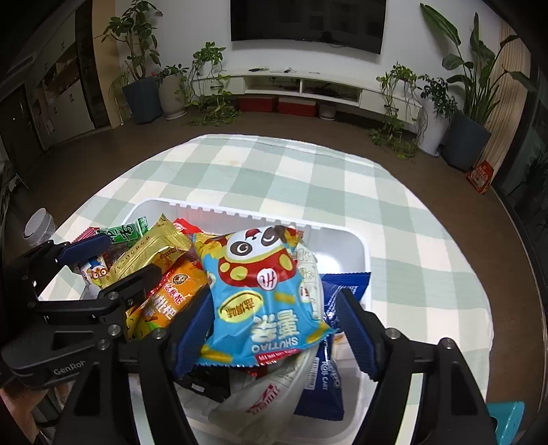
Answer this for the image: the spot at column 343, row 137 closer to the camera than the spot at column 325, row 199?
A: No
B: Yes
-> A
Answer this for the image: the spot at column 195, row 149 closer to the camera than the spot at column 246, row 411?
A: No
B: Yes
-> A
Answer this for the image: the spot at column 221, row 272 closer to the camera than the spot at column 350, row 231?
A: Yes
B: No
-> A
